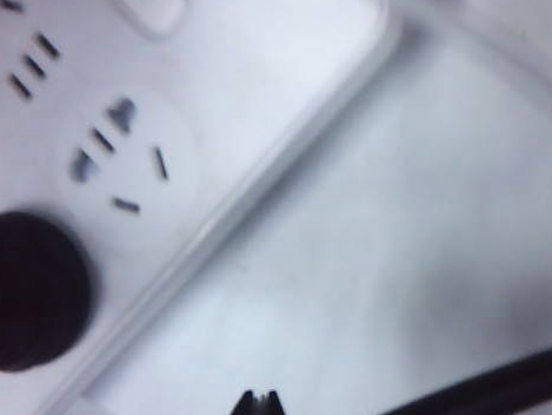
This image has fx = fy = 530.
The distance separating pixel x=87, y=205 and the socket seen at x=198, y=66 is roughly 4.6 cm.
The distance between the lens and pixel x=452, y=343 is 13.8 cm.
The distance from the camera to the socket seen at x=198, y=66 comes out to 12.5 cm.
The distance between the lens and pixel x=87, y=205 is 13.9 cm.
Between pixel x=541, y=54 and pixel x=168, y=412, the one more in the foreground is pixel x=541, y=54.
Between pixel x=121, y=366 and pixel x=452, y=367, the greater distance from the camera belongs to pixel x=121, y=366.
